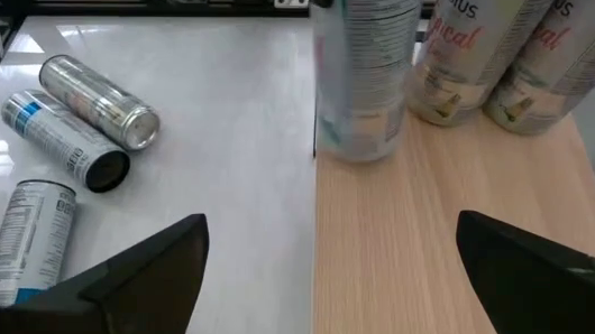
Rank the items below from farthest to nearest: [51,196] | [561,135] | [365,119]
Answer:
1. [51,196]
2. [561,135]
3. [365,119]

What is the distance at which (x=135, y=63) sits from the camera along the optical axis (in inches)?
20.41

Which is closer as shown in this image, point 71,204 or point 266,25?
point 71,204

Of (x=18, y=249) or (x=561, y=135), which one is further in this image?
(x=18, y=249)

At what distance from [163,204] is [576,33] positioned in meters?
0.388

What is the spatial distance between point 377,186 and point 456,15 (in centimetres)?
11.6

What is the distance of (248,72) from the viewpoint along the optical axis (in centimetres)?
50.7

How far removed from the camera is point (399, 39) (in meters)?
0.184

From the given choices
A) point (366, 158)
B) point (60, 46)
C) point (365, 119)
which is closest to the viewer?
point (365, 119)

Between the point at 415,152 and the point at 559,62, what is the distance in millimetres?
100

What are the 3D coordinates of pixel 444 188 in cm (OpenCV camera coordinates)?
(10.2, 1.5, 25.2)

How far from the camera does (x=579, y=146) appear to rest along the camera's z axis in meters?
0.266

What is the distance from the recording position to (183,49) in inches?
20.86

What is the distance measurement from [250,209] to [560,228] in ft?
0.927

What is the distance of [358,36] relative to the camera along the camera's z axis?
0.592 feet

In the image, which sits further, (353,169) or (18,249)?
(18,249)

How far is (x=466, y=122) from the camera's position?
0.277 meters

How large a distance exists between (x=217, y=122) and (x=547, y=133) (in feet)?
1.151

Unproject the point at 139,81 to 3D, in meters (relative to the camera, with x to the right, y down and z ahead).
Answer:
(-0.217, -0.118, 0.501)

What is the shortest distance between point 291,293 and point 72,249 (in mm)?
239

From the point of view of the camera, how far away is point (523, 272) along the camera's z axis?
0.079 meters

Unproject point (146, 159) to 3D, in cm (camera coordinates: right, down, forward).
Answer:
(-18.3, -0.9, 44.0)

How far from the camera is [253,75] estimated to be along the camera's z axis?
0.504 metres
